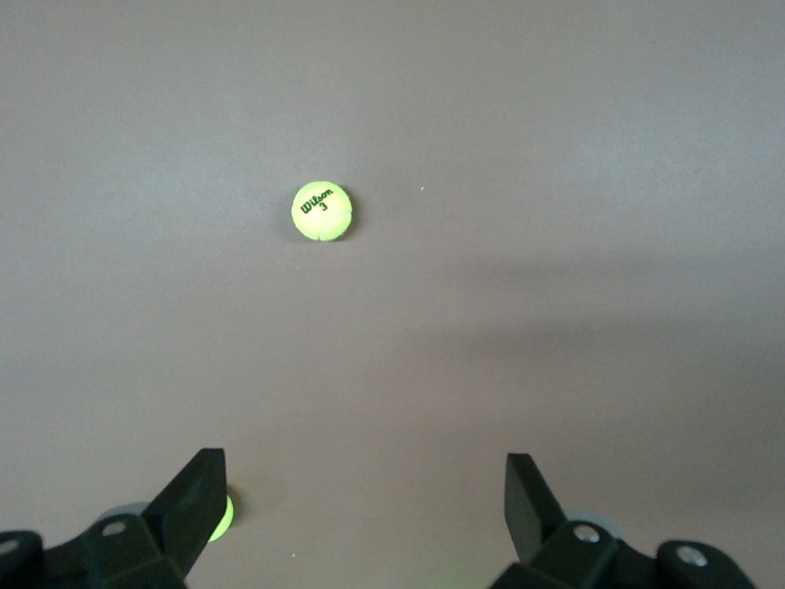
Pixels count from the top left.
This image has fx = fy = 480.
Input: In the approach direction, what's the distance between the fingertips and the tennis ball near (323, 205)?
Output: Estimated 373 millimetres.
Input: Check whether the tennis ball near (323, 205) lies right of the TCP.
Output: No
